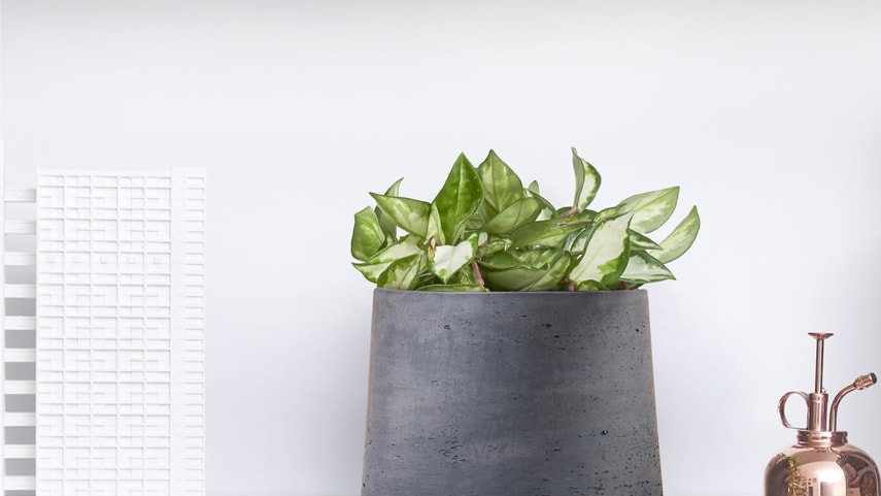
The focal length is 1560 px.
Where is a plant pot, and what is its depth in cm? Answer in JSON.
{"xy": [510, 421], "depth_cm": 105.2}
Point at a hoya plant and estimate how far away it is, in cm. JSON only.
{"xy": [517, 235], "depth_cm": 109.5}
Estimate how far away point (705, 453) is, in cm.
127.1
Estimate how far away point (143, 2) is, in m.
1.263
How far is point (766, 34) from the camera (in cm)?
127.4
